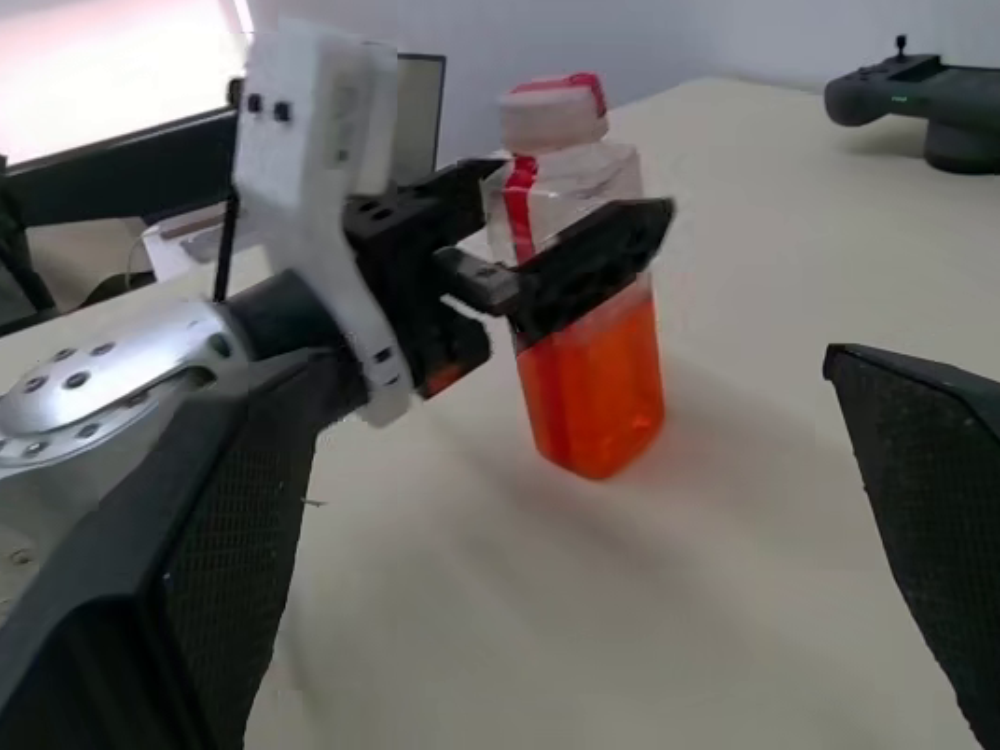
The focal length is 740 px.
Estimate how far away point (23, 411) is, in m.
0.20
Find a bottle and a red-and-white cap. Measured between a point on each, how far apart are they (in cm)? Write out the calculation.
Bottle: at (594, 375), depth ≈ 28.9 cm
Red-and-white cap: at (547, 114), depth ≈ 26.1 cm
Gap in the image plane ≈ 9.7 cm
Depth gap = 28.9 - 26.1 = 2.8 cm
Straight-line distance = sqrt(gap in the image plane^2 + depth gap^2) = sqrt(9.7^2 + 2.8^2) = 10.1 cm
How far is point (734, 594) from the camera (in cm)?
25.0
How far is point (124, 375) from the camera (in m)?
0.20
